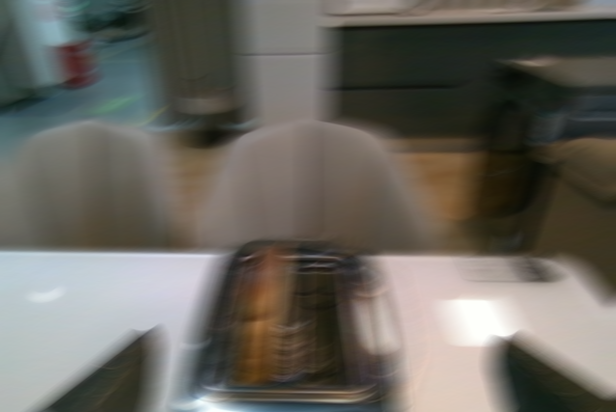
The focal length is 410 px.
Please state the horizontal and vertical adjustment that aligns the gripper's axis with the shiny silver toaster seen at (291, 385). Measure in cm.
0.8 left, then 15.2 down
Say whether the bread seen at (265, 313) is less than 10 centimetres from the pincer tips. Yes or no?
No
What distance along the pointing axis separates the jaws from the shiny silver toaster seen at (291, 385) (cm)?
12.5
